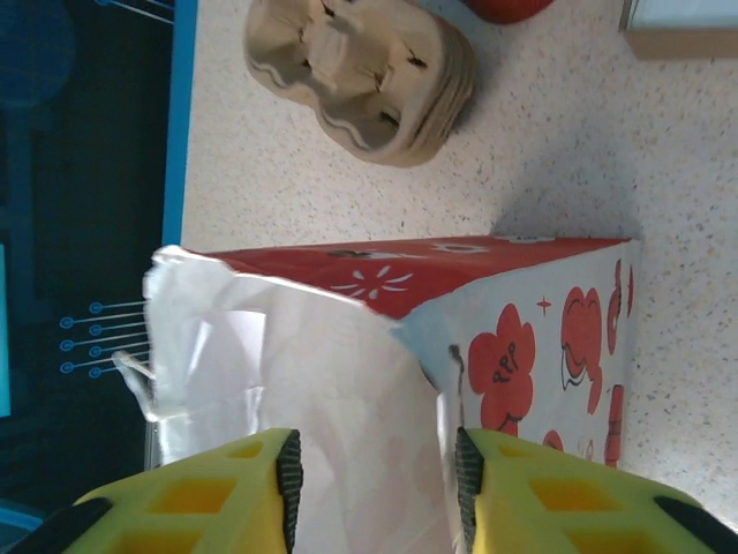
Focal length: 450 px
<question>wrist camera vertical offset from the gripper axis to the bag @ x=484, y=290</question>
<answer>0.018m up</answer>
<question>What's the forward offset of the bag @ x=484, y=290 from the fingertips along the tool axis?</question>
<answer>about 0.038m</answer>
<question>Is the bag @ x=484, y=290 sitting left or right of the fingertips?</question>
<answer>right</answer>
